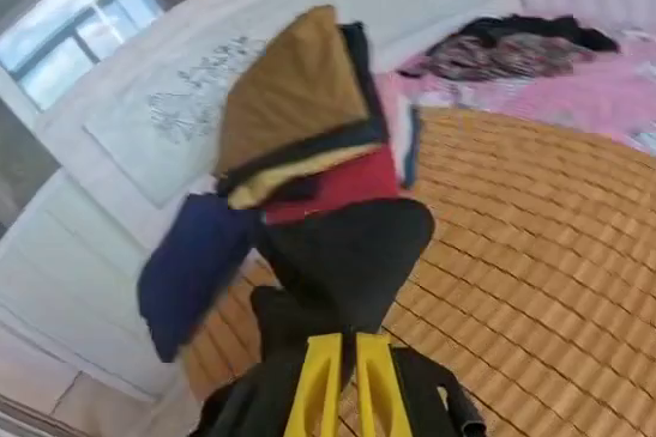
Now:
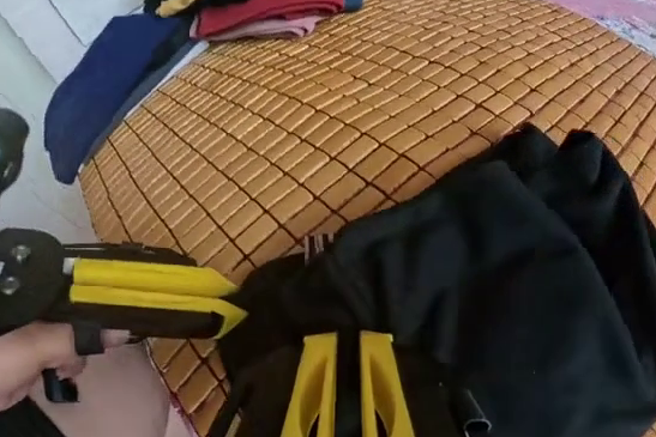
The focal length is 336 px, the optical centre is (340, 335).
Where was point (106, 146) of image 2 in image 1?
[199, 329]
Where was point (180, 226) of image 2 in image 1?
out of view
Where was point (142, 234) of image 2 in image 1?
out of view
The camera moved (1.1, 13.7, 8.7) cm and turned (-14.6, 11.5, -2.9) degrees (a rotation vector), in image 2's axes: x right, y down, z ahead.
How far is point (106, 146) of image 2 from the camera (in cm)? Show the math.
In image 1: (199, 329)
Lens distortion: too large to triangulate
Depth by eye ≈ 40.5 cm
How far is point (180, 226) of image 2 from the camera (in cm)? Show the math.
In image 1: out of view, so can't triangulate
Depth by eye ≈ 29.1 cm
